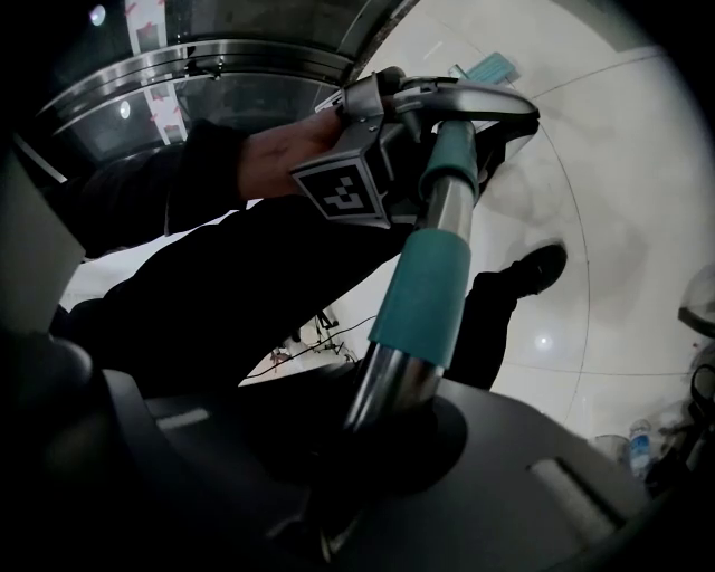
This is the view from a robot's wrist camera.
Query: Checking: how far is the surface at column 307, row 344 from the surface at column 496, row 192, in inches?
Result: 69.9 in
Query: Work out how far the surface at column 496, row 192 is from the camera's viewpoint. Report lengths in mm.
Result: 378 mm
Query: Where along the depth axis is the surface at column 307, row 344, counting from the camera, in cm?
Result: 161.7 cm
